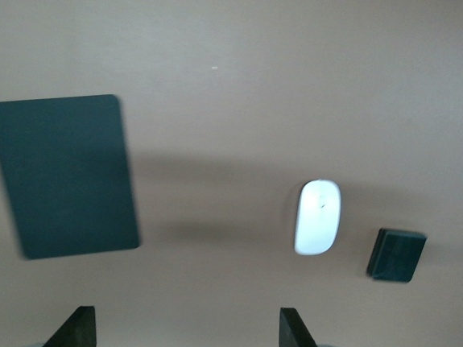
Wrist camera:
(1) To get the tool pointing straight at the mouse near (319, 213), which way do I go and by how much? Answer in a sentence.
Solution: Relative to where the gripper currently aims, the mouse near (319, 213) lies 16.9 cm to the right and 1.3 cm up.
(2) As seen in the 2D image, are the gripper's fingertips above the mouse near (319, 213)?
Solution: No.
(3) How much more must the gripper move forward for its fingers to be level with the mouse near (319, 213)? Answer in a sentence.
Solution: Counting only the direction the gripper points, the mouse near (319, 213) is ahead of the jaw tips by 28.3 cm.
